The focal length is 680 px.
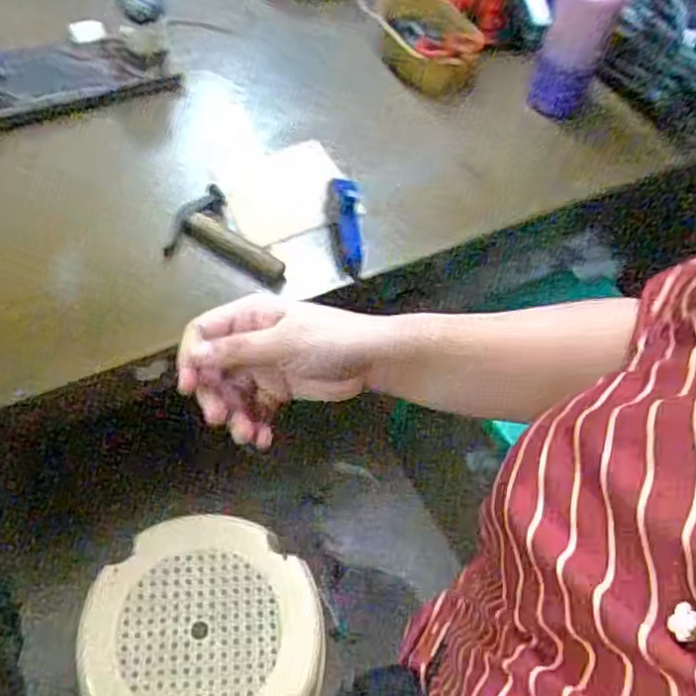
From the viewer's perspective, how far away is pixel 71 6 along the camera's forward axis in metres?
1.352

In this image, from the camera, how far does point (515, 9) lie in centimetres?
108.2

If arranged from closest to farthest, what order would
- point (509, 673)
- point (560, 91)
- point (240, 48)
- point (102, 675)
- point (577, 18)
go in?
point (509, 673) → point (102, 675) → point (577, 18) → point (560, 91) → point (240, 48)

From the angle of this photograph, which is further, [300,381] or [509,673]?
[300,381]

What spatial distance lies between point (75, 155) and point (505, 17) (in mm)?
686

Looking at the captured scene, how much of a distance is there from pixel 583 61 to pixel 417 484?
79.7 centimetres

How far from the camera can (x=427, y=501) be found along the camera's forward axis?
4.499 ft

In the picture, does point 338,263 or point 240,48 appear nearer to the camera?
point 338,263

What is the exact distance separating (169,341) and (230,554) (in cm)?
31.1

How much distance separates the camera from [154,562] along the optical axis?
89.9 centimetres

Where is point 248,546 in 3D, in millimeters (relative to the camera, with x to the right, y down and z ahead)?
(-139, 276, 930)

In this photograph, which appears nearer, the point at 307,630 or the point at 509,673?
the point at 509,673

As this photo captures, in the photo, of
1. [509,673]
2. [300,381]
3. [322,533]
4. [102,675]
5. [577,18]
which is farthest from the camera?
[322,533]

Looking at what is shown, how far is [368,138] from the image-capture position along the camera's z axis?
1287 mm

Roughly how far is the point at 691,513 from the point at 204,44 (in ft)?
3.683

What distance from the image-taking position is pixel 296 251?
885mm

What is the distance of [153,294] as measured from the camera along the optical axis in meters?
0.871

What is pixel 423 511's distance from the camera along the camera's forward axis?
53.96 inches

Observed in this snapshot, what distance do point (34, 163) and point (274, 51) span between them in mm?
462

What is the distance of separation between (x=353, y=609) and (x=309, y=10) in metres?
1.086

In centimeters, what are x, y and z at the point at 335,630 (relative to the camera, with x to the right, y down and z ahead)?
(-2.5, 52.8, 126.0)

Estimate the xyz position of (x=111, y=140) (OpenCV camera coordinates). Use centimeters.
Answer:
(-35.1, -30.7, 99.9)

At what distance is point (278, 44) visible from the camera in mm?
1168
